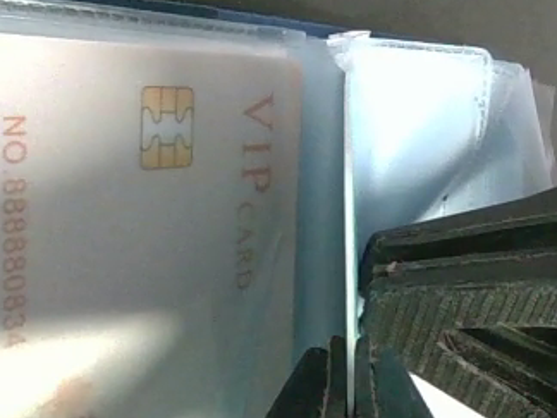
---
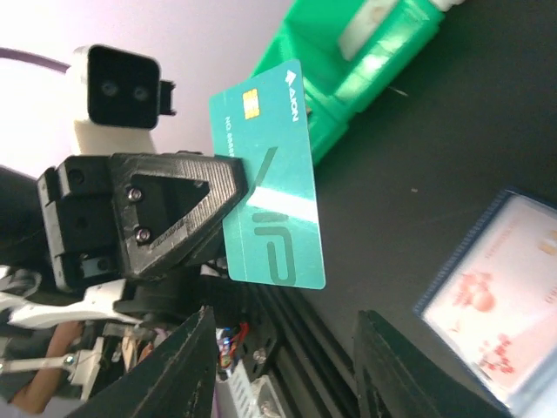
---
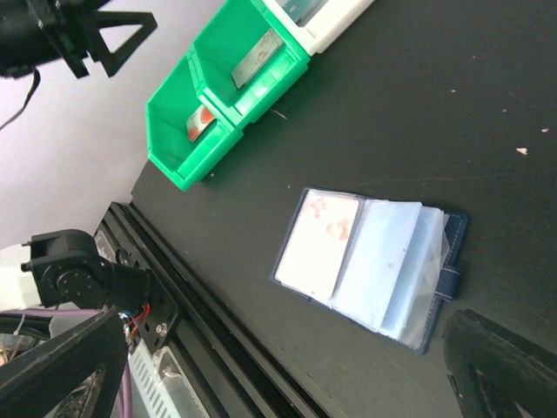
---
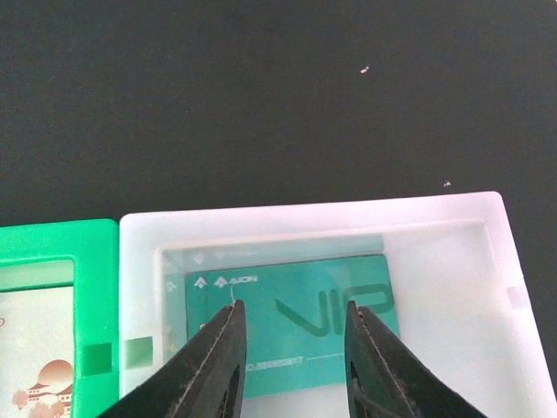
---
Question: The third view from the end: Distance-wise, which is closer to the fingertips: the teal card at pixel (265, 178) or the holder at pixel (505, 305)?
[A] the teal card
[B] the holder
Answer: A

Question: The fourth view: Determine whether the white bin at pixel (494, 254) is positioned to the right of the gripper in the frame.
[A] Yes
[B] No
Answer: A

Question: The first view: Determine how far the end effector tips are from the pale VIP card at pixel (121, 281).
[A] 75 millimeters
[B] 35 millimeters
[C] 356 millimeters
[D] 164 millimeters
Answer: B

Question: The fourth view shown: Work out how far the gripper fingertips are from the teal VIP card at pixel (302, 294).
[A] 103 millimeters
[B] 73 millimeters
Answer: B

